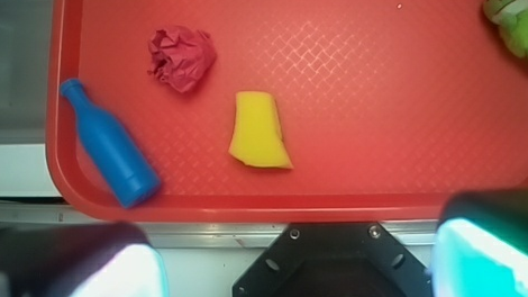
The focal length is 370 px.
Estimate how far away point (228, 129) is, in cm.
29.0
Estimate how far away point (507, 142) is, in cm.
29.2
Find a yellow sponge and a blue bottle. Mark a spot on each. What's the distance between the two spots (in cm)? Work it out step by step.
Yellow sponge: at (260, 132), depth ~ 26.5 cm
Blue bottle: at (110, 144), depth ~ 26.5 cm
Offset in the image plane ~ 11.0 cm
Depth offset = 26.5 - 26.5 = 0.0 cm
Straight-line distance = sqrt(offset in the image plane**2 + depth offset**2) = sqrt(11.0**2 + 0.0**2) = 11.0 cm
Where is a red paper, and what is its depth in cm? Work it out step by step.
Position in the image: (181, 57)
Edges: (151, 36), (206, 72)
Size in pixels = sqrt((206 - 151)**2 + (72 - 36)**2) = 66 px
Real size ~ 4.4 cm
Distance = focal length * real size / size in pixels = 370 * 4.4 / 66 = 24.7 cm
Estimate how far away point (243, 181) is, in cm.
28.7
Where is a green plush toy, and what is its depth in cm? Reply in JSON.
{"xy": [525, 24], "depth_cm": 27.6}
